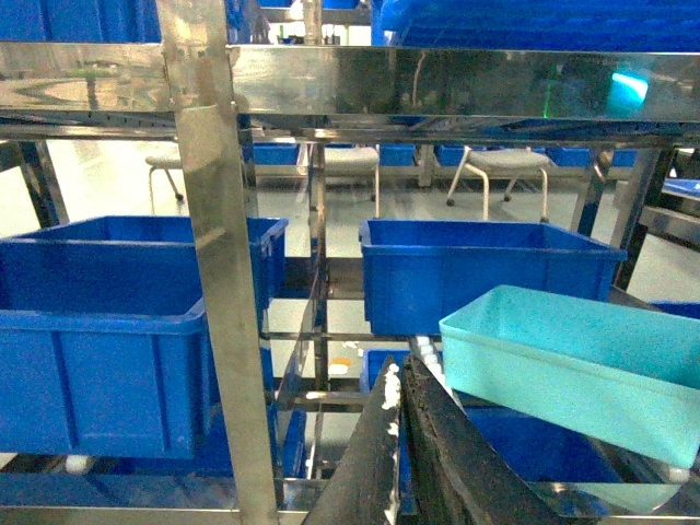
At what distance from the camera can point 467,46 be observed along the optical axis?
0.899ft

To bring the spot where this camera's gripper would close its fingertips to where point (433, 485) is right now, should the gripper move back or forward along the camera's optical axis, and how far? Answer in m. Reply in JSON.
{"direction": "back", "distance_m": 0.023}

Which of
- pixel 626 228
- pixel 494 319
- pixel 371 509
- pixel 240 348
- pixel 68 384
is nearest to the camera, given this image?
pixel 371 509

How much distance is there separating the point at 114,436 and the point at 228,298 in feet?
0.91

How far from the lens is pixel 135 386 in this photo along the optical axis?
1.480 feet

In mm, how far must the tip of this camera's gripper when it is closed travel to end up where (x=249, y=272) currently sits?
227

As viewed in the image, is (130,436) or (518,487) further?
(130,436)

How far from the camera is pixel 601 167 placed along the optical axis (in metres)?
1.02

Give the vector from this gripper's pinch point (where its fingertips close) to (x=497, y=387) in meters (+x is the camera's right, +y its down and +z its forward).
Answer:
(0.182, 0.137, 0.509)

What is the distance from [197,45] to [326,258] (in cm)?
98.6

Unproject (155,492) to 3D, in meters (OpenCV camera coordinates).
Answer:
(-0.206, 0.226, 0.449)

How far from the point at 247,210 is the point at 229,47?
99 mm

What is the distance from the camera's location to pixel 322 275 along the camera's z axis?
1124 mm

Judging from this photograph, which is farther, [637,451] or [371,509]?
[637,451]

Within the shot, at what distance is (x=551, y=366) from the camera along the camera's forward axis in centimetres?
54.9

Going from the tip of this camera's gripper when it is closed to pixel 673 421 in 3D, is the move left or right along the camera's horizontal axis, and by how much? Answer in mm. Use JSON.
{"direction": "right", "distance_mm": 334}

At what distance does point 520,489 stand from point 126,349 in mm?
453

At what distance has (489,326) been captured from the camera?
79.0cm

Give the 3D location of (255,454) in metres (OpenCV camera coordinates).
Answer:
(-0.092, 0.163, 0.394)

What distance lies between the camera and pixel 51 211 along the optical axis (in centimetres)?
107.5

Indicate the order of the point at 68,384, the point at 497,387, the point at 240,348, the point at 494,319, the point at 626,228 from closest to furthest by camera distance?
the point at 240,348
the point at 68,384
the point at 497,387
the point at 494,319
the point at 626,228

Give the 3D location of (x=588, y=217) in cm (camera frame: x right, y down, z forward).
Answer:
(56.5, -13.5, 108.1)

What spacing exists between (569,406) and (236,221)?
0.47 m

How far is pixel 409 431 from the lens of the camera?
3.70 inches

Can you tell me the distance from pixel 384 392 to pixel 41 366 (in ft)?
1.60

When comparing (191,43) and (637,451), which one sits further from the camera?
(637,451)

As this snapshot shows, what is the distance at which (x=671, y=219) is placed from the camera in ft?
3.06
